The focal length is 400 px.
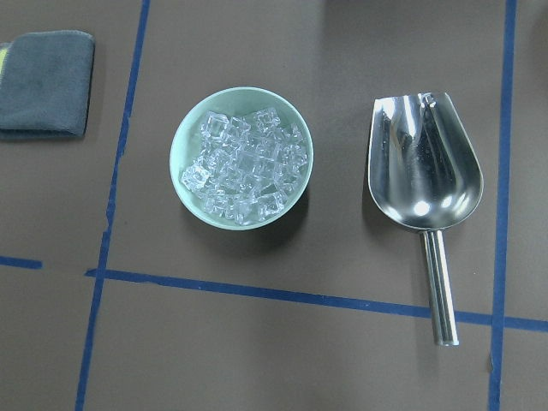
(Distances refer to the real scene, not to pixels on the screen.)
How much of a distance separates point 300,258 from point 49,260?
0.279 metres

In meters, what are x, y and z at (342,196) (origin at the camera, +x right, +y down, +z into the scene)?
(0.068, -0.008, 0.401)

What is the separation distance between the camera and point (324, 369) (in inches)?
14.99

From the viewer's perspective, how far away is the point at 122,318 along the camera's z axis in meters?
0.418

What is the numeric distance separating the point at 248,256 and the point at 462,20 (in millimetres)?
329

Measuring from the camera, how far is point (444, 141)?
36.7 centimetres

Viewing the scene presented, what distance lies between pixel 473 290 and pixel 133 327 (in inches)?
13.41

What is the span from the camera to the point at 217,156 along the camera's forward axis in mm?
391

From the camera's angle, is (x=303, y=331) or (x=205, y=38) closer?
(x=303, y=331)

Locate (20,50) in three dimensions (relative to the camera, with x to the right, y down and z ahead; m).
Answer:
(-0.302, -0.182, 0.467)

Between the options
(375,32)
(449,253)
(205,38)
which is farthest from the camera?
(205,38)

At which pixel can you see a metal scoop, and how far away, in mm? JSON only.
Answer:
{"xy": [424, 163], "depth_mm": 371}

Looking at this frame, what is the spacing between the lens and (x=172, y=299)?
0.413 m

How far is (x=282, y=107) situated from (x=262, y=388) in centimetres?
27.2

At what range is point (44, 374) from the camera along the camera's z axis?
0.422 metres

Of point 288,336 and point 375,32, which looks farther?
point 375,32

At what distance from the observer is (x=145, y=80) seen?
0.453m

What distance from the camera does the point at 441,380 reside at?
1.196 feet

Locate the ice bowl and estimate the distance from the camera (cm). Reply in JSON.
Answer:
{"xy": [184, 145], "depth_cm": 38.6}
